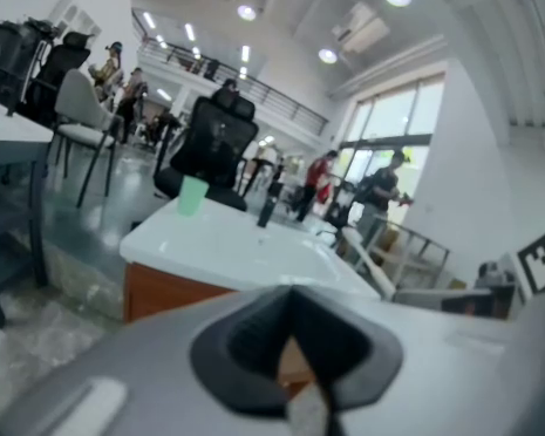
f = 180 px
depth check: point x=373, y=81 vs point x=226, y=197, which is farther
Reply in plain English.
Answer: In this photo, of point x=373, y=81 and point x=226, y=197, the more distant one is point x=373, y=81.
how much behind point x=191, y=182 is point x=295, y=129
[m] Reply in plain English.
Answer: Depth-wise, point x=295, y=129 exceeds point x=191, y=182 by 5.13 m.
Tell me the distance between point x=191, y=182 and point x=373, y=81. [m] Reply in plain English.
Answer: The straight-line distance between point x=191, y=182 and point x=373, y=81 is 5.94 m.
distance from camera to point x=411, y=268? [m] Reply in plain English.
Answer: The camera sees point x=411, y=268 at a depth of 2.00 m.
Can you tell how far point x=222, y=162 is from the camera? [m] Reply in plain English.
Answer: In this image, the depth of point x=222, y=162 is roughly 1.21 m.
What's the depth to point x=272, y=36? [m] Reply in plain English.
Answer: Point x=272, y=36 appears at a camera distance of 4.05 m.
